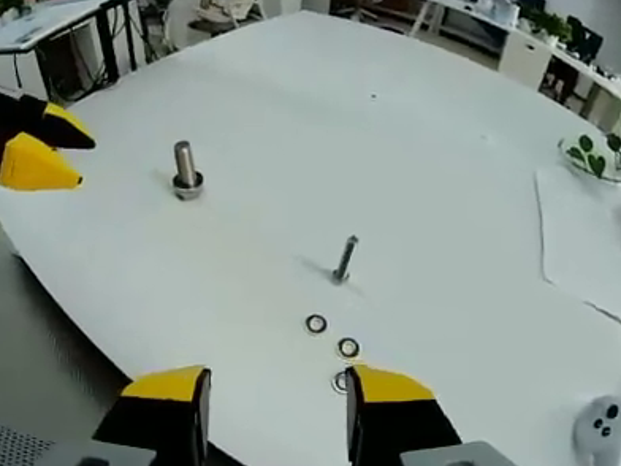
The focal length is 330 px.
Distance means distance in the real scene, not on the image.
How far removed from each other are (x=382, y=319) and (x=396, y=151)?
273 mm

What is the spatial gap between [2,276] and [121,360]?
7.97 inches

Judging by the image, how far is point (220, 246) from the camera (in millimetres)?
327

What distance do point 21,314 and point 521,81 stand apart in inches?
127.04

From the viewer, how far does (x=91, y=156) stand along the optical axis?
0.404m

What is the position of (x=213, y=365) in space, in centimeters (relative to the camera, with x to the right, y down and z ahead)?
(-7.6, 10.8, 24.8)

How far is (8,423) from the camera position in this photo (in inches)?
6.60

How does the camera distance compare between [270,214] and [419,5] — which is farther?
[419,5]

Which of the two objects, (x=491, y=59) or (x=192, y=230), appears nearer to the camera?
(x=192, y=230)

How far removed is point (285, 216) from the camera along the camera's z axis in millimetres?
364

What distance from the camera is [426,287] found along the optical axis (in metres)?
0.324

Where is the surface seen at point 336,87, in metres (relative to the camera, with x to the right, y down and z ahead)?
(0.056, -0.274, 0.596)

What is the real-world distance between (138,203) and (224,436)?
10.74 inches

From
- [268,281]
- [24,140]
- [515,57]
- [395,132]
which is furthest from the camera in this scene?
[515,57]

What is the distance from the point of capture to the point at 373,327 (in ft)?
0.948

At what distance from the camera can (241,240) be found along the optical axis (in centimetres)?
33.6

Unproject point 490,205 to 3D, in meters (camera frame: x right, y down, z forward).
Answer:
(0.255, -0.037, 0.423)

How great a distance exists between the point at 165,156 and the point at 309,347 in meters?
0.315

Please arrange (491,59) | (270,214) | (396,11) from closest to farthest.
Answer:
(270,214)
(491,59)
(396,11)

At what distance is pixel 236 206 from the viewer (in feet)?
1.198

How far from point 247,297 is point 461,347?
208 mm

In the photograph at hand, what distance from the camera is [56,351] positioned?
229mm

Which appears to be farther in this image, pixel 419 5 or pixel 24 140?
pixel 419 5
